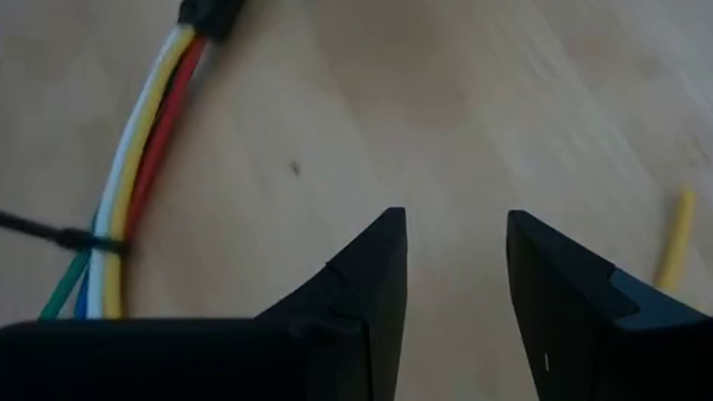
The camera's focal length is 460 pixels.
To avoid the black ziptie at (42, 234), does the gripper need to move down or up in the image?

Up

If the goal is clearance from the black ziptie at (42, 234), is the correct sideways move for the gripper right or left?

Right

